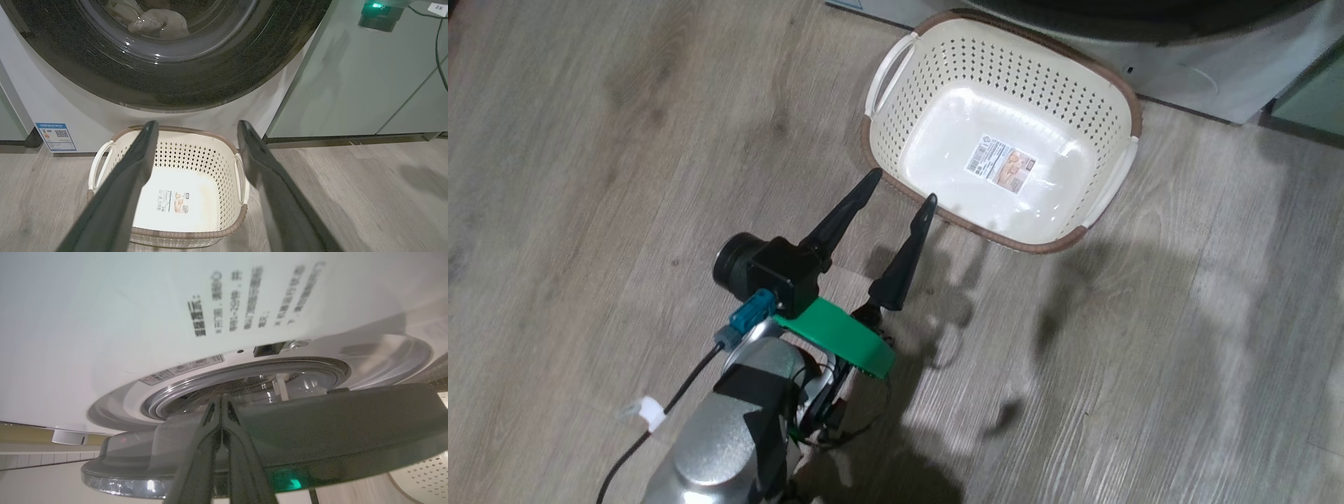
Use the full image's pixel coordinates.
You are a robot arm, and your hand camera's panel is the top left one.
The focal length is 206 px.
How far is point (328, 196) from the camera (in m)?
0.560
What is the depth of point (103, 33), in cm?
35.9
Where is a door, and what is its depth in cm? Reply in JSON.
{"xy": [98, 67], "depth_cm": 35.9}
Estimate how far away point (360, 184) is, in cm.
60.7
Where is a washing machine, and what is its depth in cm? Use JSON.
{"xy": [36, 88], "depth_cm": 39.4}
